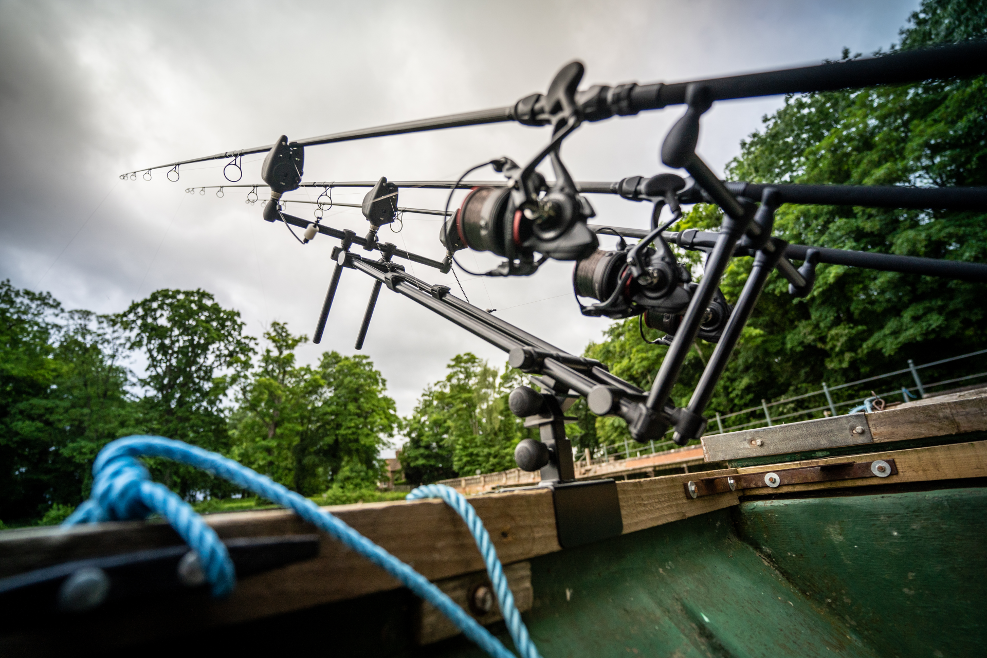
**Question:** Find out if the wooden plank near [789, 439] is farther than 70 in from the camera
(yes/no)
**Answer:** No

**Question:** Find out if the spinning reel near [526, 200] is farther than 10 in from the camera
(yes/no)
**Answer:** Yes

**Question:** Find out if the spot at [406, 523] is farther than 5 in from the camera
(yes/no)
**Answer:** Yes

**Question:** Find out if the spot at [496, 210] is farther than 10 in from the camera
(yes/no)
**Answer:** Yes

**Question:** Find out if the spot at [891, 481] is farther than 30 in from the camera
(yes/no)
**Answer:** No

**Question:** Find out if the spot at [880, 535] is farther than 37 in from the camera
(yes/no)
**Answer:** No

